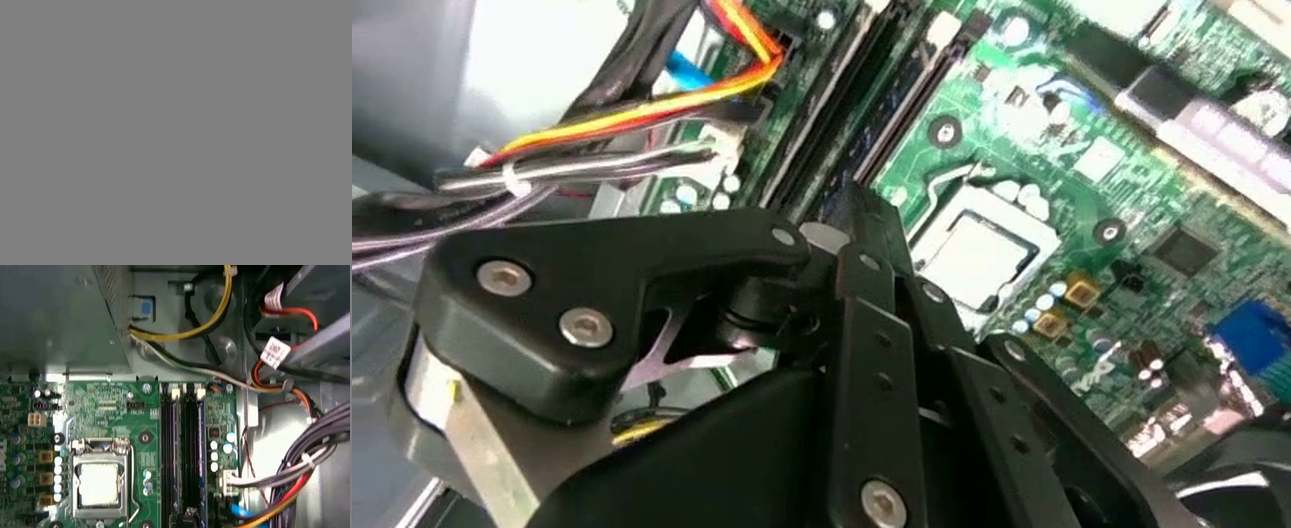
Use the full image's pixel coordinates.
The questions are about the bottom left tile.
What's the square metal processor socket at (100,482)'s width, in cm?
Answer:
3.2 centimetres
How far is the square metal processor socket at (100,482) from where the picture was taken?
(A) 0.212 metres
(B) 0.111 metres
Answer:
(A) 0.212 metres
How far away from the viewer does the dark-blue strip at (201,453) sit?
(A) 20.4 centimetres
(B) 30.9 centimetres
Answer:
(A) 20.4 centimetres
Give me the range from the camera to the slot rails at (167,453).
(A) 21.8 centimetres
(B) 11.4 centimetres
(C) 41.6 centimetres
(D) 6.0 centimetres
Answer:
(A) 21.8 centimetres
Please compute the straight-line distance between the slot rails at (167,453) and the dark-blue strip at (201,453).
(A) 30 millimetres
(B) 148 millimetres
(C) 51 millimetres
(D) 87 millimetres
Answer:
(A) 30 millimetres
